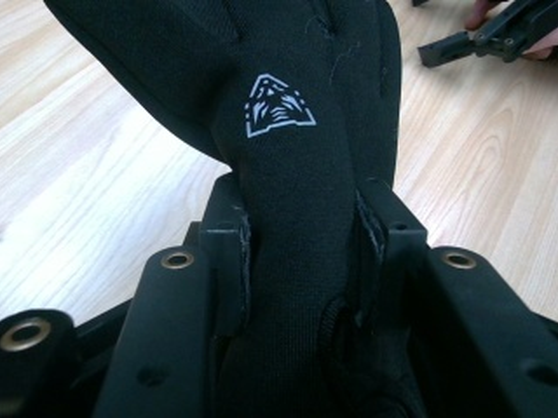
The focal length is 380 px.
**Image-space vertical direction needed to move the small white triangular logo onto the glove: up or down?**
Down.

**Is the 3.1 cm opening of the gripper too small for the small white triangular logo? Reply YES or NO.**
NO.

